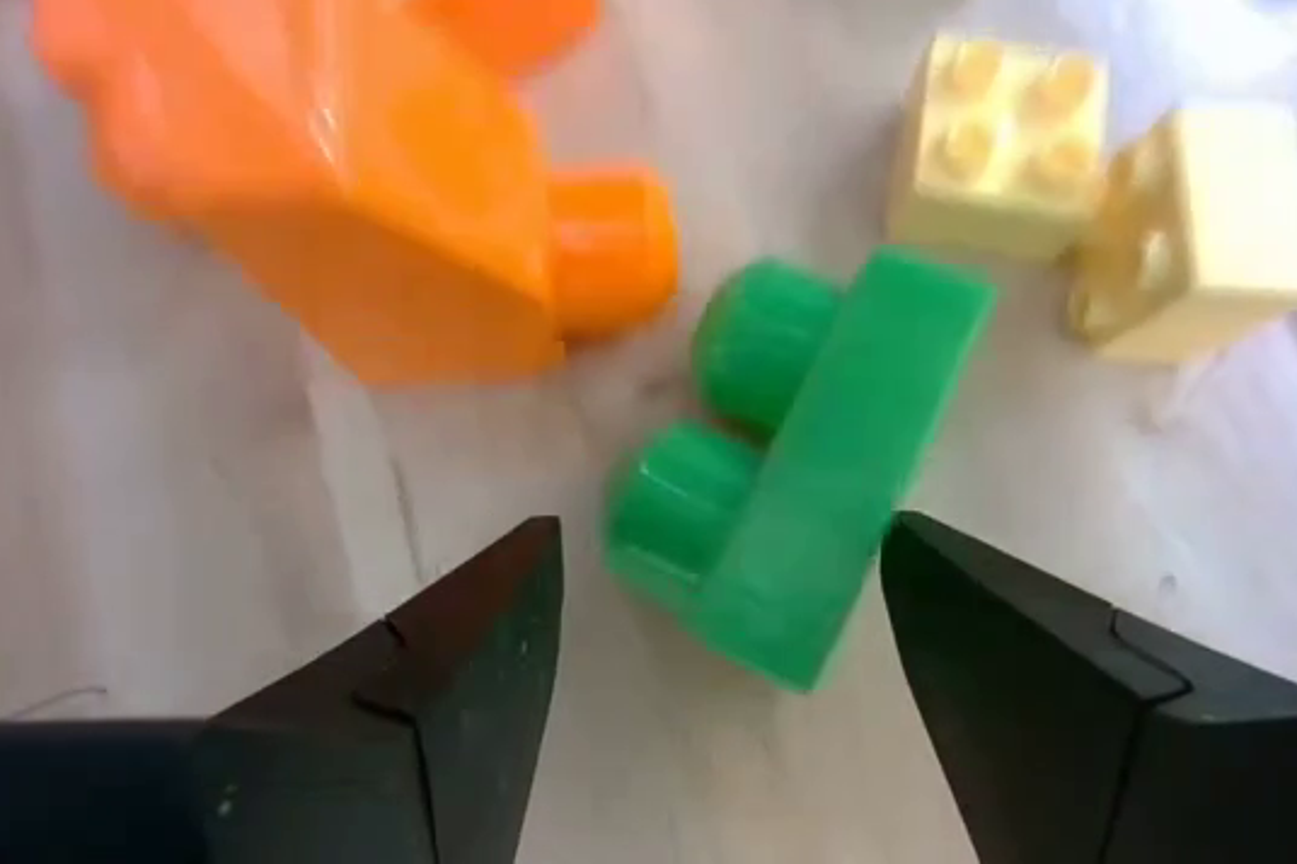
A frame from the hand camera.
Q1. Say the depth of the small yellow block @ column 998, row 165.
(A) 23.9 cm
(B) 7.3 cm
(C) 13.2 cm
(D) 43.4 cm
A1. (C)

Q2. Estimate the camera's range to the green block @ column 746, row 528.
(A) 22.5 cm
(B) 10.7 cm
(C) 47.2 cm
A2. (B)

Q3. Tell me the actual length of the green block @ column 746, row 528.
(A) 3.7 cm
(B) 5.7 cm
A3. (B)

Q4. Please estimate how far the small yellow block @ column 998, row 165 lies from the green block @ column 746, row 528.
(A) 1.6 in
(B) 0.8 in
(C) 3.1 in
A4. (C)

